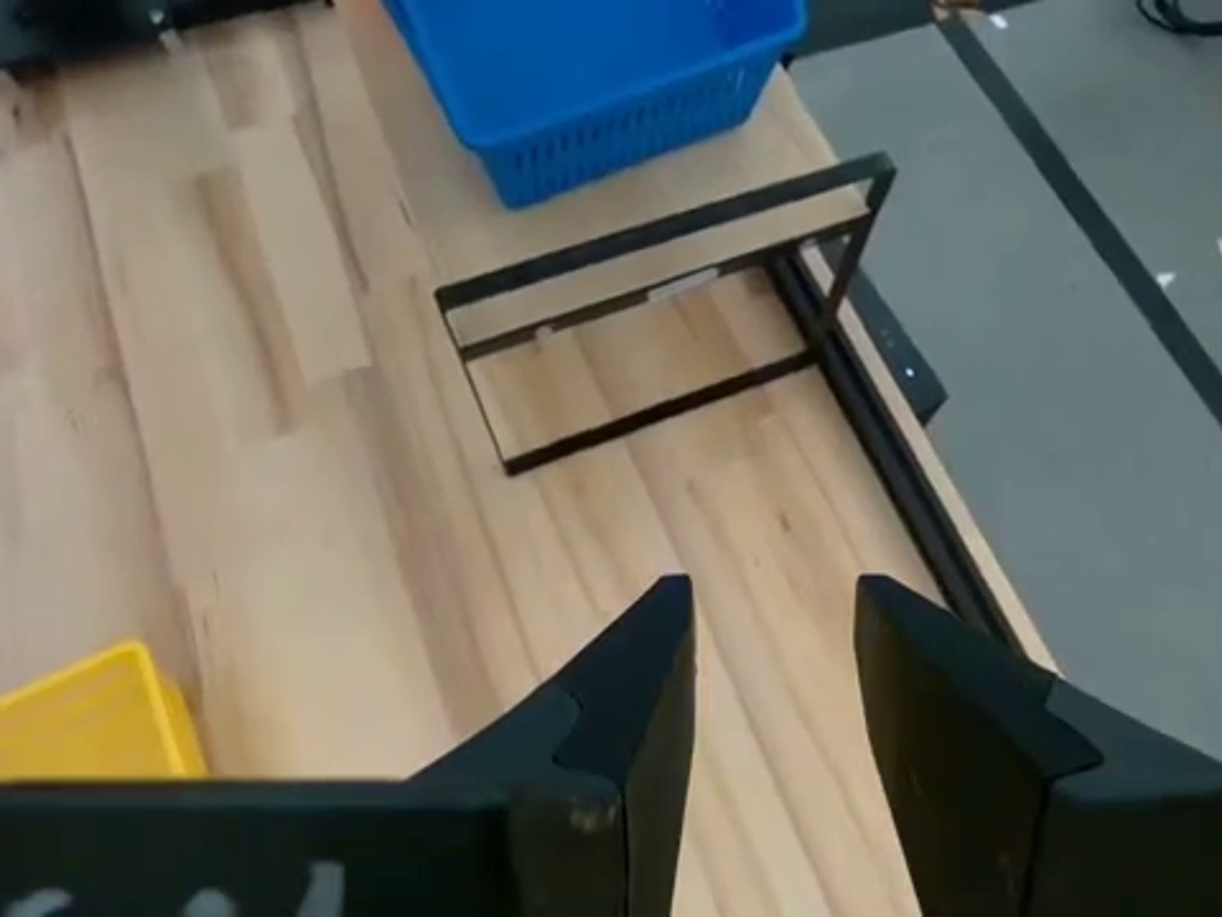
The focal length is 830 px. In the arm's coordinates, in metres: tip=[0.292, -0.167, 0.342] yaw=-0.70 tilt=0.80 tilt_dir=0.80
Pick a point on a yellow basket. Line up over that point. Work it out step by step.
Yellow basket: at (92, 724)
Where the gripper would land: (676, 786)
Gap right in the picture ~ -0.287 m
Gap up in the picture ~ 0.025 m
Picture right, in the arm's axes = (cos(yaw), sin(yaw)) = (cos(-0.70), sin(-0.70)) = (0.765, -0.644)
Picture up, in the arm's axes = (-sin(yaw), cos(yaw)) = (0.644, 0.765)
Move = gap right * picture right + gap up * picture up = -0.287 * (0.765, -0.644) + 0.025 * (0.644, 0.765) = (-0.203, 0.204) m
New position = tip + move = (0.292, -0.167) + (-0.203, 0.204) = (0.089, 0.037) m
Length of the move = sqrt((-0.203)**2 + 0.204**2) = 0.288 m
Lined up already (within 0.02 m)? 0.288 >= 0.02, so no
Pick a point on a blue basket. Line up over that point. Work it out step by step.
Blue basket: at (579, 62)
Where the gripper would land: (676, 786)
Gap right in the picture ~ -0.058 m
Gap up in the picture ~ 0.305 m
Picture right, in the arm's axes = (cos(yaw), sin(yaw)) = (cos(-0.70), sin(-0.70)) = (0.765, -0.644)
Picture up, in the arm's axes = (-sin(yaw), cos(yaw)) = (0.644, 0.765)
Move = gap right * picture right + gap up * picture up = -0.058 * (0.765, -0.644) + 0.305 * (0.644, 0.765) = (0.152, 0.271) m
New position = tip + move = (0.292, -0.167) + (0.152, 0.271) = (0.444, 0.104) m
Length of the move = sqrt(0.152**2 + 0.271**2) = 0.311 m
Lined up already (within 0.02 m)? 0.311 >= 0.02, so no
